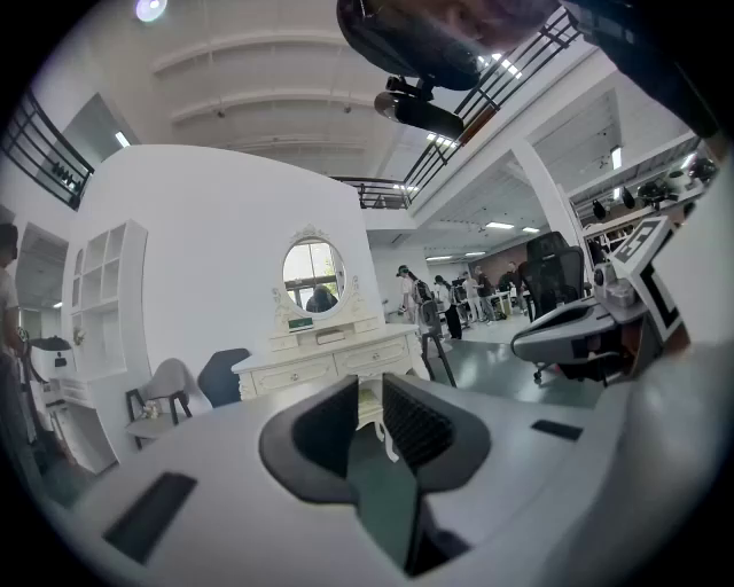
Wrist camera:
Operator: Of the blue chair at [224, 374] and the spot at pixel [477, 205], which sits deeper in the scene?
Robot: spot at pixel [477, 205]
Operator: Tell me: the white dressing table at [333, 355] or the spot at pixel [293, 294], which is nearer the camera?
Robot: white dressing table at [333, 355]
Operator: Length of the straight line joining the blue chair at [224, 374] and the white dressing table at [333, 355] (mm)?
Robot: 767
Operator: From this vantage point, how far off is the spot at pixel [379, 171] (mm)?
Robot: 3186
